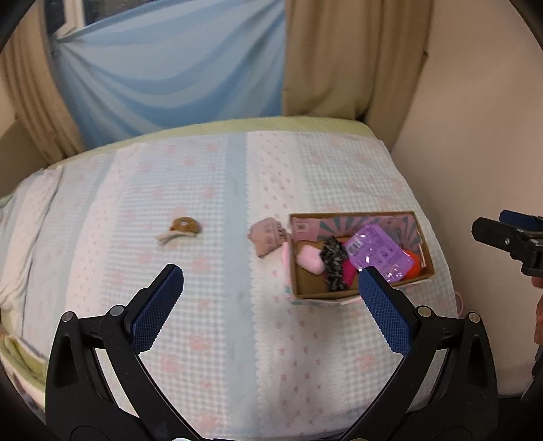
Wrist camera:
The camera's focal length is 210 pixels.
[request] If the photo were mistakenly rotated 180 degrees and then flipped left-to-right, which side of centre would the orange ball at (x=415, y=270) be on, left or right?
[reply] Right
[request] If one sentence says the orange ball at (x=415, y=270) is not left of centre and another says the orange ball at (x=415, y=270) is not right of centre, which sentence is correct, the first or the second?
[reply] The first
